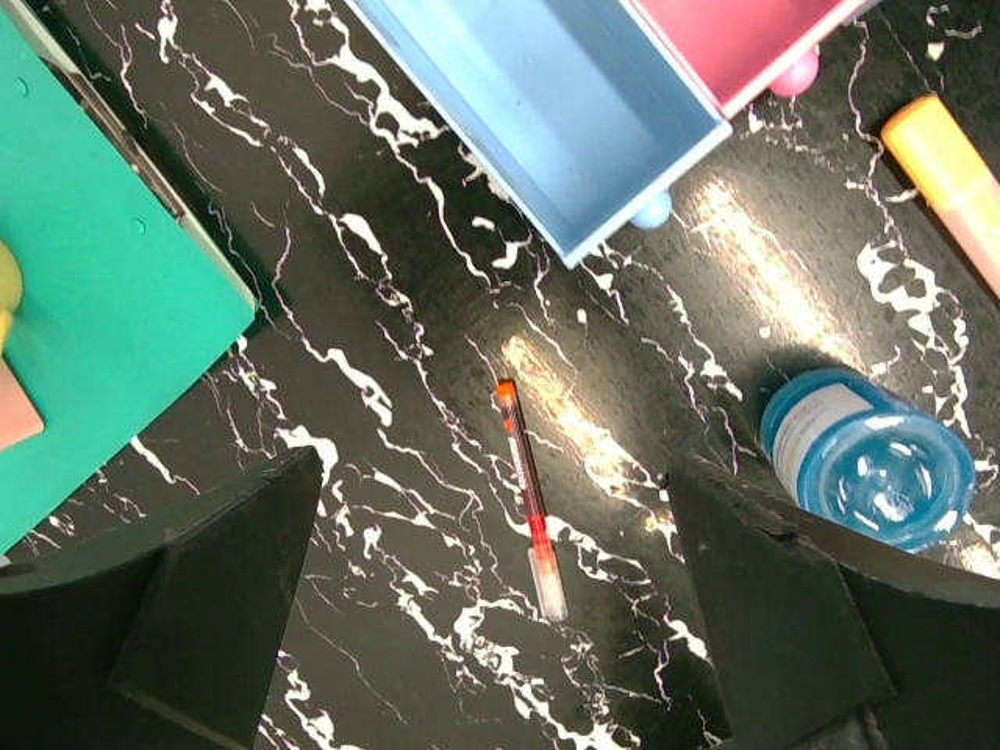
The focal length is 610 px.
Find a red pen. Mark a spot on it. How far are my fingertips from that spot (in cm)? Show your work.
Where the fingertips would meet: at (494, 459), depth ~ 14.9 cm
Red pen: at (528, 500), depth ~ 33.5 cm
Ahead = object depth - fingertip depth = 33.5 - 14.9 = 18.6 cm
Right of the fingertips ~ 1.7 cm
Down from the fingertips ~ 4.7 cm
Distance = sqrt(ahead**2 + right**2 + down**2) = sqrt(18.6**2 + 1.7**2 + 4.7**2) = 19.3 cm
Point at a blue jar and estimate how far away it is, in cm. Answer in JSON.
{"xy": [867, 461], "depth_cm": 23.9}
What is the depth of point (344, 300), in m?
0.329
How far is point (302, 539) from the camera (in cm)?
13.7
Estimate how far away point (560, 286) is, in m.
0.310
